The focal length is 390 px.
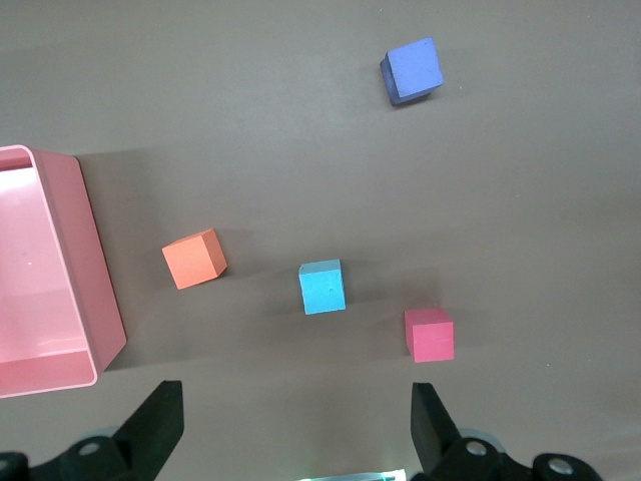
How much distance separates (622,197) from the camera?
0.58m

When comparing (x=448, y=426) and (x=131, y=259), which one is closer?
(x=448, y=426)

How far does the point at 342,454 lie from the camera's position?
66.7cm

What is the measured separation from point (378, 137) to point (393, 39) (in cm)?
13.2

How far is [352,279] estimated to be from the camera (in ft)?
1.98

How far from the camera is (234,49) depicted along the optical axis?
0.53 metres

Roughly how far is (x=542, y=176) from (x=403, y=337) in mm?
321

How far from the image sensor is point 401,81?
48.6cm

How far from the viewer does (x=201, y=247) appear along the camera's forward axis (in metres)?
0.53

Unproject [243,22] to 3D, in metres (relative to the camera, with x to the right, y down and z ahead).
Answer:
(-0.109, -0.303, 0.525)

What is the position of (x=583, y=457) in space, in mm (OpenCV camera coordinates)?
(452, 370, 670)

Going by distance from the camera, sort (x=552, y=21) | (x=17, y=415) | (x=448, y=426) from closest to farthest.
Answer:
(x=448, y=426)
(x=552, y=21)
(x=17, y=415)

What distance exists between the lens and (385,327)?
2.030ft

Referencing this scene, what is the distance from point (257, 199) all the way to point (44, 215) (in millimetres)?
321

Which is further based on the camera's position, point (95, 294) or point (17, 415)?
point (17, 415)

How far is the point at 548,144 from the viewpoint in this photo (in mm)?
561

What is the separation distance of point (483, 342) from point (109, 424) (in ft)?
2.10
